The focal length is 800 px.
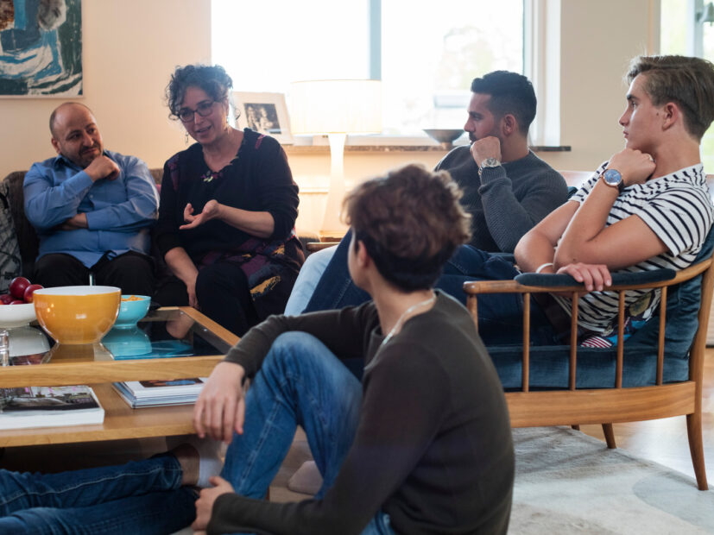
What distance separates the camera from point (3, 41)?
343 cm

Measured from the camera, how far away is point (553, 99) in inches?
174

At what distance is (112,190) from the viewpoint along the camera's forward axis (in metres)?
3.13

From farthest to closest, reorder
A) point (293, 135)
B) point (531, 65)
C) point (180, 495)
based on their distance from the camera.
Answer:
point (531, 65)
point (293, 135)
point (180, 495)

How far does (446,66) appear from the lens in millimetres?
4421

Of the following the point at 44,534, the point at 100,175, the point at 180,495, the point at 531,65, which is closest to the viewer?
the point at 44,534

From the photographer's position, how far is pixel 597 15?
14.3 ft

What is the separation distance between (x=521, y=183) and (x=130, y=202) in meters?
1.50

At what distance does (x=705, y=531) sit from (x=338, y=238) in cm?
197

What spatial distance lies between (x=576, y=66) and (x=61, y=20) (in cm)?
263

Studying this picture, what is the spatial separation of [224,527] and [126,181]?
2.30 m

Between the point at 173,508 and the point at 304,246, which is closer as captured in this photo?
the point at 173,508

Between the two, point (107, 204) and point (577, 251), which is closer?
point (577, 251)

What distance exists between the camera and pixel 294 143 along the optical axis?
4009mm

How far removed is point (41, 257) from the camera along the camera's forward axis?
292cm

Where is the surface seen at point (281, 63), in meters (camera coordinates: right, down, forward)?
(-0.39, -1.05, 4.12)

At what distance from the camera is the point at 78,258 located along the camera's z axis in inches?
117

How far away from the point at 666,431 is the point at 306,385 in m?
1.85

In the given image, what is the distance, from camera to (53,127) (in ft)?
10.0

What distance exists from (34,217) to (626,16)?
3268 millimetres

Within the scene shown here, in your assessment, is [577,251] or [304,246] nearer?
[577,251]

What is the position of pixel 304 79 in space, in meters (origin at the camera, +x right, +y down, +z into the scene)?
(-0.25, -0.91, 3.87)

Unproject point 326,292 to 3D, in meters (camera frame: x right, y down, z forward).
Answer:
(-0.07, 0.06, 1.87)
